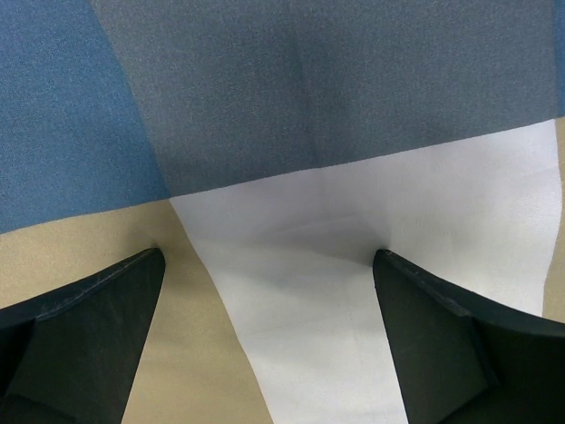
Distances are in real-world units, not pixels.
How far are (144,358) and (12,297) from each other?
0.207ft

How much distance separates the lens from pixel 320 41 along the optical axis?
4.29 inches

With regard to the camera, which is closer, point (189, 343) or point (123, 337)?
point (123, 337)

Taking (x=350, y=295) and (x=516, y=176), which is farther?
(x=350, y=295)

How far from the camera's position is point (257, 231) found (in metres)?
0.135

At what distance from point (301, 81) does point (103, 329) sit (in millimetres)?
95

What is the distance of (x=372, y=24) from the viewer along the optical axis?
0.354 feet

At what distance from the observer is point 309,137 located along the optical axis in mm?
122

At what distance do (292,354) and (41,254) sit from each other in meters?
0.116

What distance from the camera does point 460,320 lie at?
3.03 inches

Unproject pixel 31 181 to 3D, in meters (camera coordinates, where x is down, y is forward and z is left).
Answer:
(-0.011, 0.130, 0.093)

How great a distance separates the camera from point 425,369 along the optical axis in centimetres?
9.6

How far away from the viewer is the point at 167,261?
5.58 inches

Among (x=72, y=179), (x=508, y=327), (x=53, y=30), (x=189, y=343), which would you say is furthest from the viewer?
(x=189, y=343)

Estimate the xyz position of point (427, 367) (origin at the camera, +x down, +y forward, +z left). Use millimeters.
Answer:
(42, 94, -39)

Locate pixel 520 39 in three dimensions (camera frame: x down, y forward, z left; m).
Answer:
(-0.054, 0.111, -0.074)

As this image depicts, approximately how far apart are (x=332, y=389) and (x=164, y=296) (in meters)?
0.094

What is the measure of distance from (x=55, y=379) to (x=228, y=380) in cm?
10.3

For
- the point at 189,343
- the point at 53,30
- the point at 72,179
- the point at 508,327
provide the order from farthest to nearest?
the point at 189,343, the point at 72,179, the point at 53,30, the point at 508,327

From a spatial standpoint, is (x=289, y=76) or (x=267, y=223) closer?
(x=289, y=76)

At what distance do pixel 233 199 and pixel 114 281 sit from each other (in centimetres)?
4.7

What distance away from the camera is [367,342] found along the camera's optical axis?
160 millimetres

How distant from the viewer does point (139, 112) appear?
119mm
